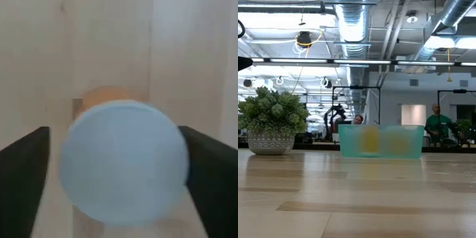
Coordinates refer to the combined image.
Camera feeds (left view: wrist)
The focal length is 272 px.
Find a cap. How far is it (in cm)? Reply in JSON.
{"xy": [124, 157], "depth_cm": 9.1}
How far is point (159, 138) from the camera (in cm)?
9.1
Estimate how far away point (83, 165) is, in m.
0.09
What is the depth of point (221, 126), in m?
0.16
